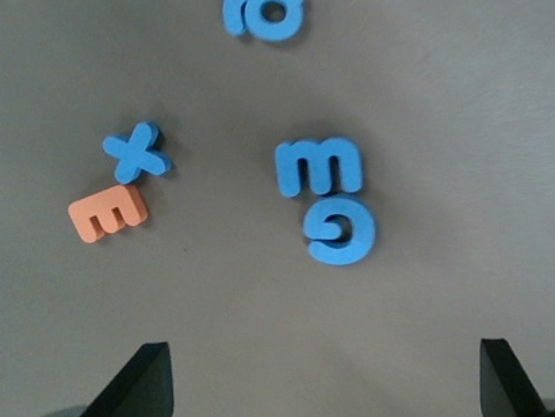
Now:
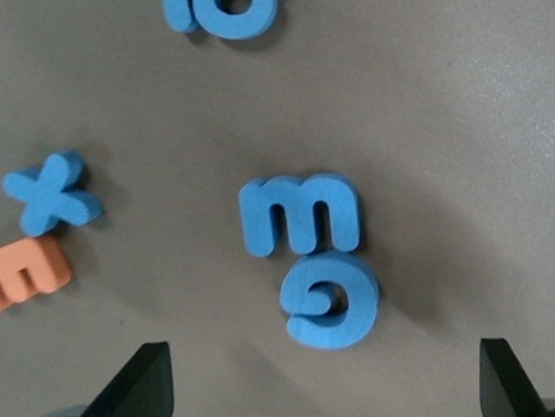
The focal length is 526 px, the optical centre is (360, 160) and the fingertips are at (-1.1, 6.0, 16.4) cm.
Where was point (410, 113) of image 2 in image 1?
[398, 93]
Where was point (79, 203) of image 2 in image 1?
[157, 159]
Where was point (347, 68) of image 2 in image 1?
[352, 61]
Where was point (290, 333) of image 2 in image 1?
[310, 253]
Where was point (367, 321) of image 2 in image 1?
[367, 244]
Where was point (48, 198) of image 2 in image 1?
[135, 155]
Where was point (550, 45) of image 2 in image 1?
[495, 45]
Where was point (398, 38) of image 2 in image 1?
[388, 40]
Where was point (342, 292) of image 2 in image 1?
[349, 222]
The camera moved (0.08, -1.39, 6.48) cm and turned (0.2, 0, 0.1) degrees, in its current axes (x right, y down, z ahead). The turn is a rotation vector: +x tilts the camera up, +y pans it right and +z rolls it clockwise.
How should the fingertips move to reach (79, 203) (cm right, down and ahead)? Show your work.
In image 1: (157, 159)
Lens distortion: small
Without the rotation = (157, 159) rotated by (-0.2, 0, -0.1) degrees = (157, 161)
Disparity in x = 157 - 79 = 78 px
Pixels from centre = 157 - 360 = -203 px
Depth = (focal length · move right - pixels from centre · move ahead) / disparity = (526 · 0.08 - (-203) · 6.48) / 78 = (42.08 - (-1315.44)) / 78 = 1357.52 / 78 = 17.4 cm
Right of the camera = (x - centre x) · depth / focal length = (79 - 360) · 17.4 / 526 = -9.3 cm
Down from the camera = (y - centre y) · depth / focal length = (203 - 160) · 17.4 / 526 = 1.4 cm
From the fingertips = (right, down, depth) - fingertips = (-9.3, 1.4, 17.4) - (-1.1, 6.0, 16.4) = (-8.2, -4.6, 1.0) cm
Is that point where the fingertips would close? no
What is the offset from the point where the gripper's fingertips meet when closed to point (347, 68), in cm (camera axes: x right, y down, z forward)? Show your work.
In image 1: (352, 61)
Lens distortion: small
Without the rotation = (352, 61) rotated by (-0.2, 0, -0.1) degrees = (352, 63)
Disparity in x = 352 - 347 = 5 px, too small to triangulate
Depth by eye ≈ 16.0 cm
Right of the camera = (x - centre x) · depth / focal length = (347 - 360) · 16.0 / 526 = -0.4 cm
Down from the camera = (y - centre y) · depth / focal length = (68 - 160) · 16.0 / 526 = -2.8 cm
From the fingertips = (right, down, depth) - fingertips = (-0.4, -2.8, 16.0) - (-1.1, 6.0, 16.4) = (0.7, -8.8, -0.4) cm
Is that point where the fingertips would close? no
